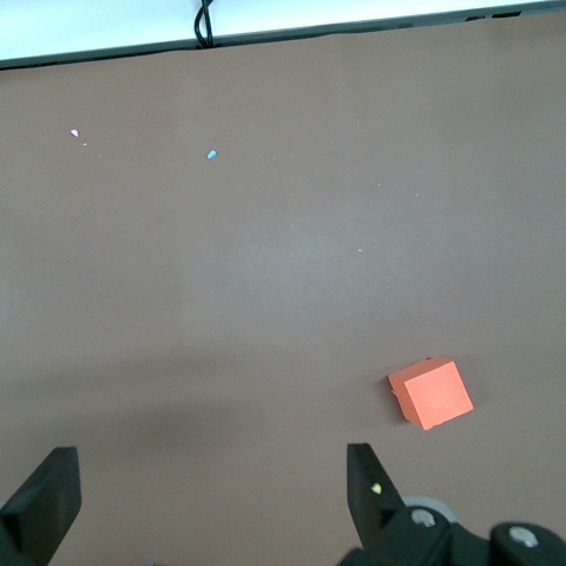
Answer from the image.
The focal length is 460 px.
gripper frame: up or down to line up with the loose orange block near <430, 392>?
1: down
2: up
1

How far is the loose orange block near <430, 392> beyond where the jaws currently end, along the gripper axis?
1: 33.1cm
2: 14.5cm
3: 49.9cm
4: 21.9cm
1

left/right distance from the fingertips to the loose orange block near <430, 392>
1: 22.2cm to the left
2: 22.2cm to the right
2

